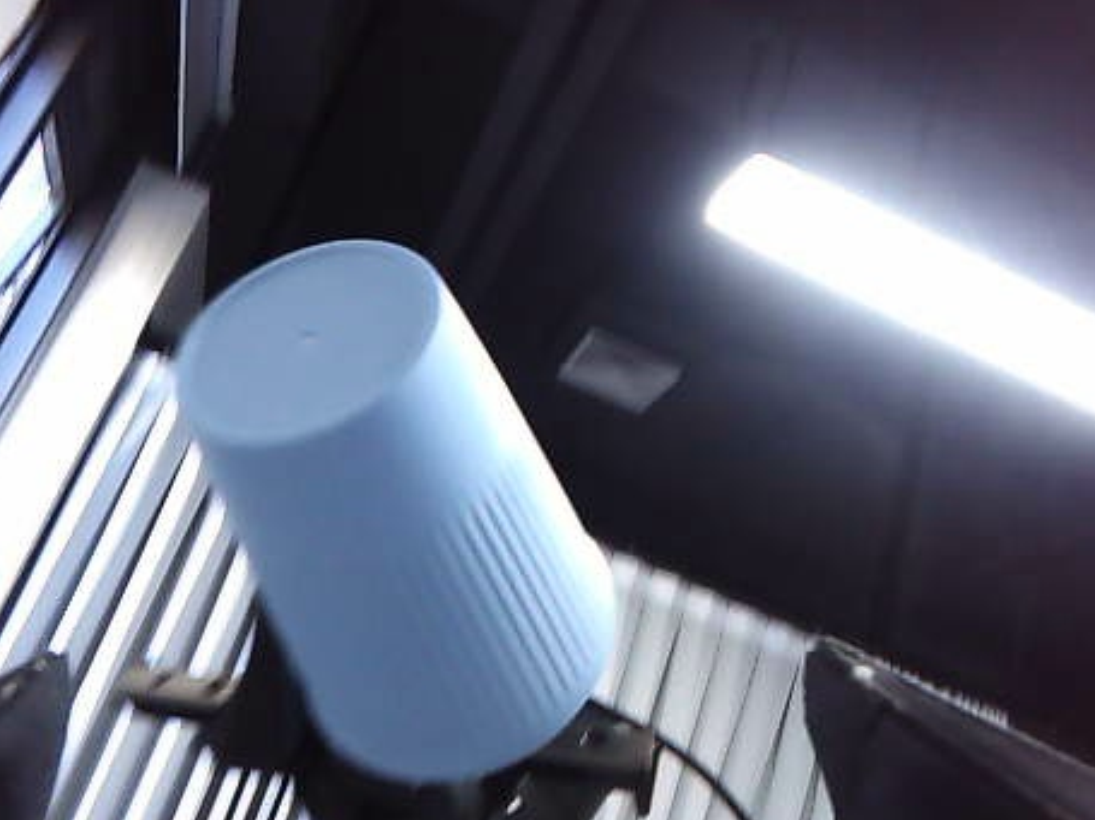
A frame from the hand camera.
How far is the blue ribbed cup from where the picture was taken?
Measured from the camera, the blue ribbed cup is 23.1 cm away.
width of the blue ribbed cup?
To fit around the blue ribbed cup, the fingers should spread 6.9 cm.
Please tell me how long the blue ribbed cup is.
The actual length of the blue ribbed cup is close to 12.9 cm.
